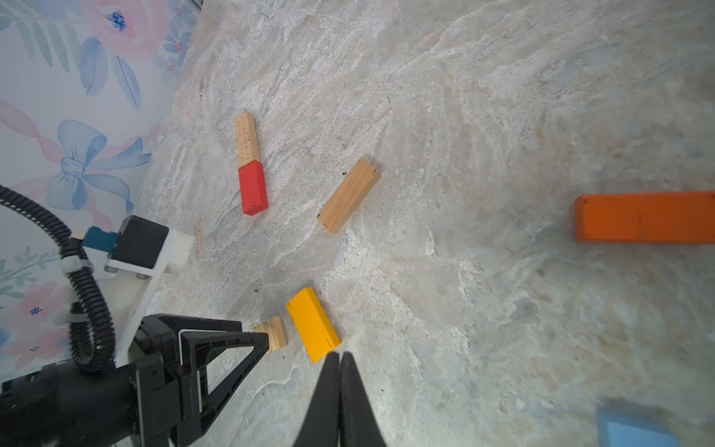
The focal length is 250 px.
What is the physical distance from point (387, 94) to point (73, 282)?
299 mm

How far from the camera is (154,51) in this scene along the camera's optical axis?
490mm

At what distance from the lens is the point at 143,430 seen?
149mm

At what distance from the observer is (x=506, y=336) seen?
192mm

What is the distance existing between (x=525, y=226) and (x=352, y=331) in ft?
0.568

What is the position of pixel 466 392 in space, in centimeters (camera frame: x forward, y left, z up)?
(19.6, -9.8, -12.4)

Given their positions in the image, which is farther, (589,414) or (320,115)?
(320,115)

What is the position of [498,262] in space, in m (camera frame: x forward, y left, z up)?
(0.204, -0.128, -0.029)

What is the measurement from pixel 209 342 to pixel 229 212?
19.5 cm

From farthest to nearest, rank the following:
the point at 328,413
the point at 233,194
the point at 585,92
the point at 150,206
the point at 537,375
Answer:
the point at 150,206 > the point at 233,194 > the point at 585,92 > the point at 537,375 > the point at 328,413

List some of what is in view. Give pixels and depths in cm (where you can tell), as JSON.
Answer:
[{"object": "red bar", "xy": [254, 188], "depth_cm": 31.3}, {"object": "wood bar", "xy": [246, 137], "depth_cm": 33.7}, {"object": "orange bar", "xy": [644, 216]}, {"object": "yellow block", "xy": [313, 323], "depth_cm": 24.6}]

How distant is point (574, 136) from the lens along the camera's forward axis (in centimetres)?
19.8

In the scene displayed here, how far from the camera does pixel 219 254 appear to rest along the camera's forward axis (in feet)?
1.111

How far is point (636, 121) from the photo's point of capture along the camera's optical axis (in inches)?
7.27

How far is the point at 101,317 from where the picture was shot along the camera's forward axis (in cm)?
15.1

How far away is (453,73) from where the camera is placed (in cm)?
25.0

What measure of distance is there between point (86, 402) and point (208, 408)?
70mm

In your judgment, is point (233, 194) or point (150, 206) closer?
point (233, 194)
